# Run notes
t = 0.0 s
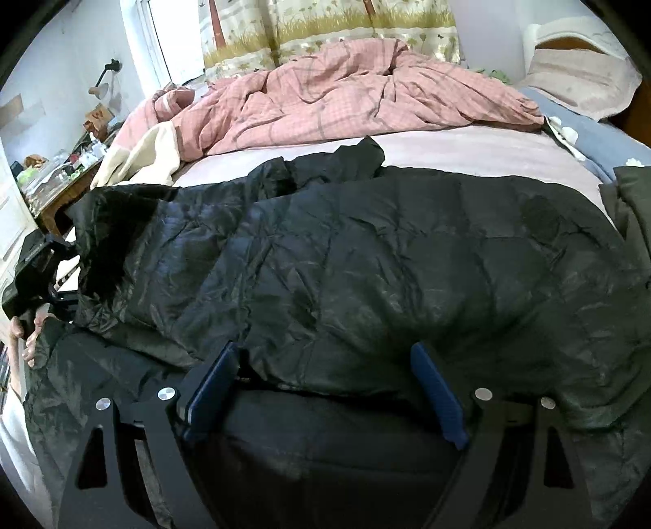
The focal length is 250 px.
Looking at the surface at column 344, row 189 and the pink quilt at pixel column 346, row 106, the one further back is the pink quilt at pixel column 346, row 106.
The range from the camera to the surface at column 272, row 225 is 0.190 m.
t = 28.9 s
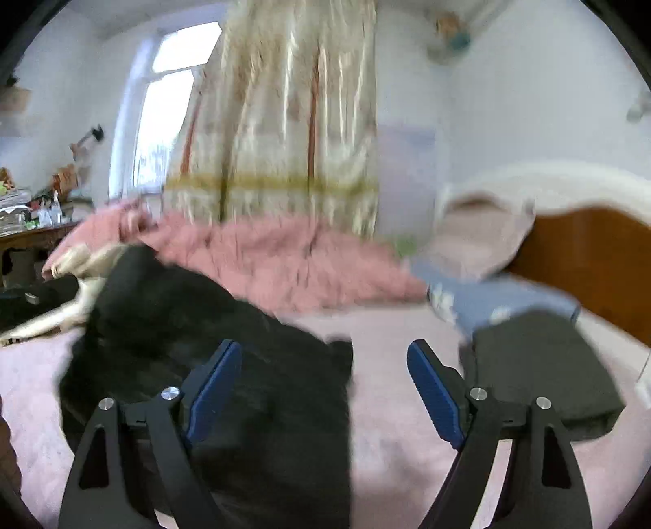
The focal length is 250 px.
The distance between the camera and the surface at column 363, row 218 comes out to 1.368 m.
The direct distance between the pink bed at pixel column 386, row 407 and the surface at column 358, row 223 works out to 1.155 m.
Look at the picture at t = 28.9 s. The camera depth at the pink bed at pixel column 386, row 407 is 0.315 m.
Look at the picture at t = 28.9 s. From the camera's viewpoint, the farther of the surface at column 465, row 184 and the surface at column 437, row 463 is the surface at column 465, row 184.
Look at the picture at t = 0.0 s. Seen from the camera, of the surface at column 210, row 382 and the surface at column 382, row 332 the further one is the surface at column 382, row 332.
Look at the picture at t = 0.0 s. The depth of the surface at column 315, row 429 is 0.086 m.
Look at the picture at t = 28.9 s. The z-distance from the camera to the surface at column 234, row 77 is 1.006 m.
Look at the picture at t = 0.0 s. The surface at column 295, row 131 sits 0.435 m from the camera.
